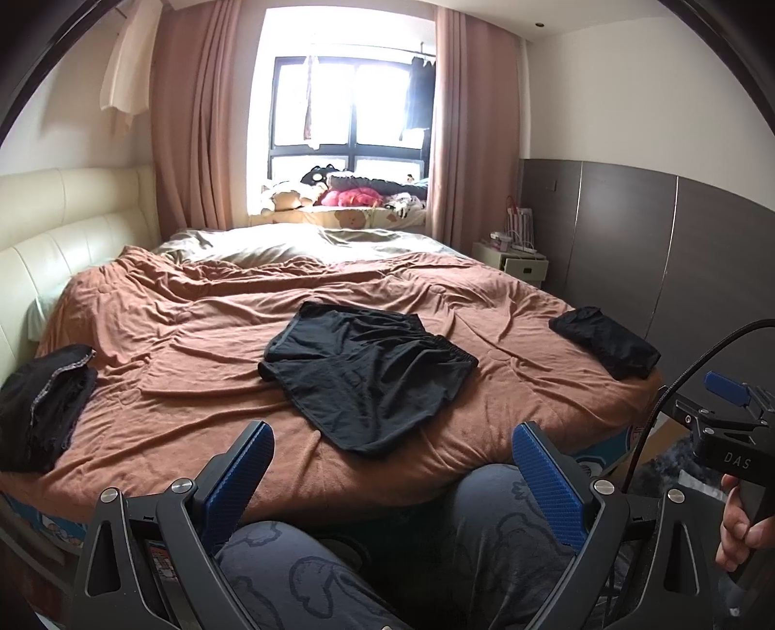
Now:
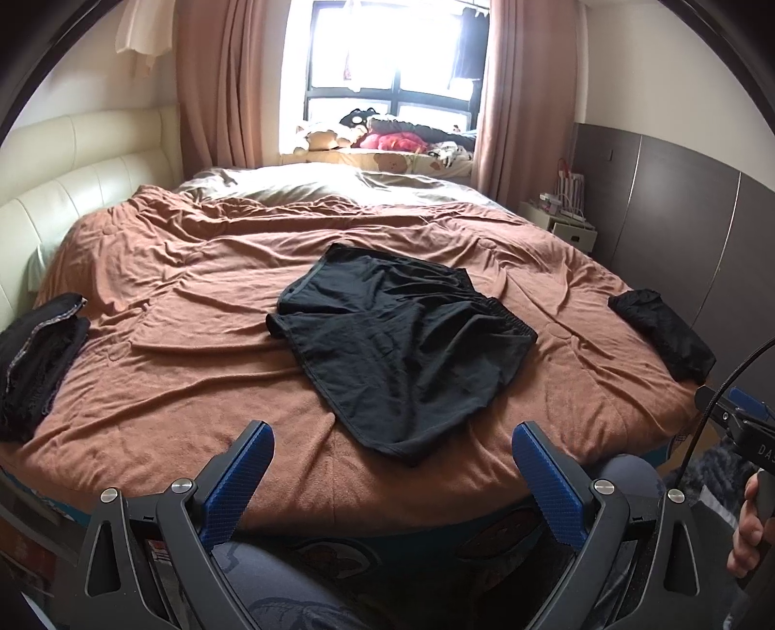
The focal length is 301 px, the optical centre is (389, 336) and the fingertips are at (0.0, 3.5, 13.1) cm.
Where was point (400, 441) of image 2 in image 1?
[370, 443]
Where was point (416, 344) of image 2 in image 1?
[378, 377]
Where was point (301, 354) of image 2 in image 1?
[289, 390]
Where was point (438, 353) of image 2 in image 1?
[395, 382]
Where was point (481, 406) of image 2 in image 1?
[429, 415]
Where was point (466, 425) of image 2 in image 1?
[419, 429]
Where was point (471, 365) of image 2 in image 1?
[421, 388]
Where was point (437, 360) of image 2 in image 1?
[394, 387]
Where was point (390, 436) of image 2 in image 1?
[362, 441]
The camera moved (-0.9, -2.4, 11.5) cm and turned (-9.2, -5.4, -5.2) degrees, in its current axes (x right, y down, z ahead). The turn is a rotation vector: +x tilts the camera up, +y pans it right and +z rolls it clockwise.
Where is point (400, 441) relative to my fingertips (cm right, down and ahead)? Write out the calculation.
Same point in image 1: (370, 443)
Lens distortion: small
Without the rotation = (370, 443) rotated by (9.2, 5.4, 5.2) degrees = (392, 390)
Disparity in y = 390 - 441 = -51 px
Pixels from centre = 390 - 336 = 54 px
Depth = (focal length * move down - pixels from centre * move ahead) / disparity = (301 * (-2.4) - 54 * 11.5) / (-51) = (-722.4 - 621) / (-51) = -1343.4 / (-51) = 26.3 cm
Right of the camera ~ 1.0 cm
Down from the camera ~ 9.6 cm
From the fingertips = (right, down, depth) - fingertips = (1.0, 9.6, 26.3) - (0.0, 3.5, 13.1) = (1.0, 6.1, 13.2) cm
Between the fingers? no
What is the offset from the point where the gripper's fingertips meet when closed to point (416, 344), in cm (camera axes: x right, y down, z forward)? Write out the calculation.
Same point in image 1: (378, 377)
Lens distortion: too large to triangulate
Depth by eye ~ 39.5 cm
Right of the camera = (x - centre x) * depth / focal length = (416 - 389) * 39.5 / 301 = 3.5 cm
Down from the camera = (y - centre y) * depth / focal length = (344 - 336) * 39.5 / 301 = 1.0 cm
From the fingertips = (right, down, depth) - fingertips = (3.5, 1.0, 39.5) - (0.0, 3.5, 13.1) = (3.5, -2.5, 26.4) cm
Between the fingers? no
